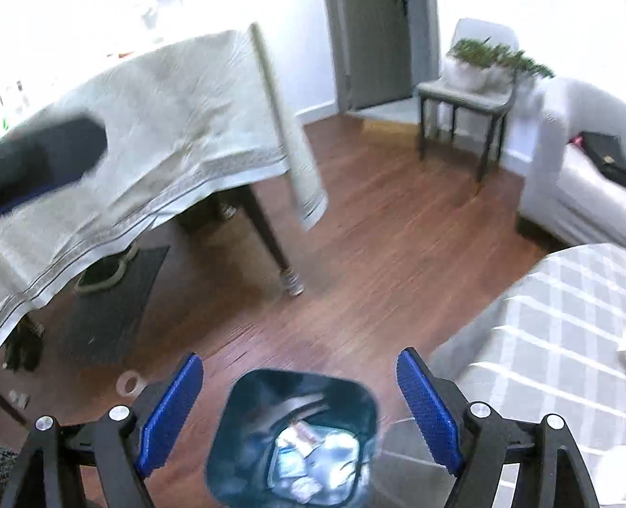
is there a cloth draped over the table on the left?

Yes, a light-coloured one

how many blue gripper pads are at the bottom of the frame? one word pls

Two

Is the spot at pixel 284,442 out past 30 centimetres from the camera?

Yes

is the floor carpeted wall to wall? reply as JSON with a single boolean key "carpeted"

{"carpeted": false}

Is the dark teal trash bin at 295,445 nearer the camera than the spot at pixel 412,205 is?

Yes

